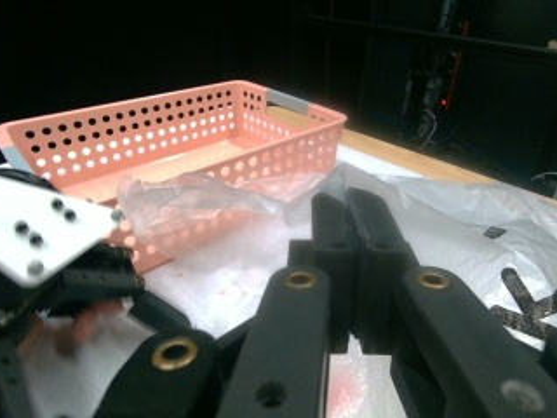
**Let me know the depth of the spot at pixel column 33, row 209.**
Close to 0.184 meters.

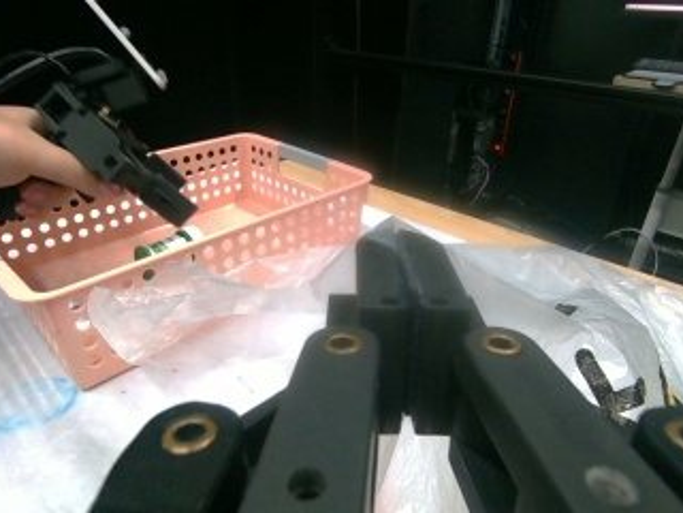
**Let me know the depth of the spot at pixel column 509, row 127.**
Close to 2.037 meters.

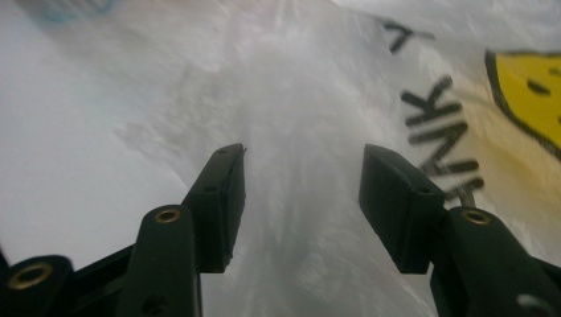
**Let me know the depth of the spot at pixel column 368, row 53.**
Close to 0.191 meters.

